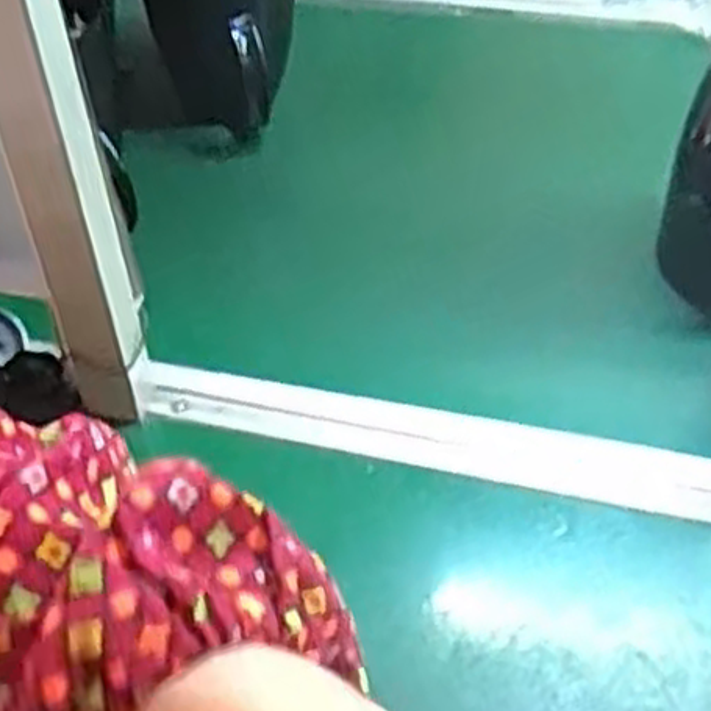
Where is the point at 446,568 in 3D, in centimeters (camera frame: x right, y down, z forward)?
(5.1, 12.2, 66.1)

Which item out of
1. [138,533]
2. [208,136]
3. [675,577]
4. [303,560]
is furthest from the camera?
[208,136]

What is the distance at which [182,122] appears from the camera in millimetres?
970

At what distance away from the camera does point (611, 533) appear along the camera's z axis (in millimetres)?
676

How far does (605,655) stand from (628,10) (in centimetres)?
64.5

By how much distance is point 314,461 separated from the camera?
2.316 feet

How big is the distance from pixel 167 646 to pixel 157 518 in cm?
3.0

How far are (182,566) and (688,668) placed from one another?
1.422 ft

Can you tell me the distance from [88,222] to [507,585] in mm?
332

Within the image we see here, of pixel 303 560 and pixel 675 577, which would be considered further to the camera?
pixel 675 577

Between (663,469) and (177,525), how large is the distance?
1.595ft

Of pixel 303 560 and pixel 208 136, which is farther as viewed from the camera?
pixel 208 136

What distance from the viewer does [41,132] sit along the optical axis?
2.105 ft

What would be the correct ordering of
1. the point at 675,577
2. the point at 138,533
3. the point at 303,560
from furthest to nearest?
the point at 675,577 > the point at 303,560 > the point at 138,533

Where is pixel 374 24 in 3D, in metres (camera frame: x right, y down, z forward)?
(0.018, -0.322, 1.082)

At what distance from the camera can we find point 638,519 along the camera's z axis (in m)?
0.686

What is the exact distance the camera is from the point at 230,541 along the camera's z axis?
279mm

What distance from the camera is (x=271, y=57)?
3.010 feet

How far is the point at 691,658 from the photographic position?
2.041 ft

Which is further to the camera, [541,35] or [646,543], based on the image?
[541,35]

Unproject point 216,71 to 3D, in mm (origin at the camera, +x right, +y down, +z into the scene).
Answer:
(-117, -238, 925)

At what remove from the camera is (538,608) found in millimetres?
644

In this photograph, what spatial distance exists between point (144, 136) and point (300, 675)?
77.1 centimetres
